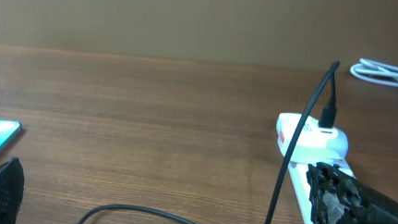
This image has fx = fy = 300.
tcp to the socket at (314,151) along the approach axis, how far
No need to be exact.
Around 18 cm forward.
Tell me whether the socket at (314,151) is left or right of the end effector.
The answer is right.
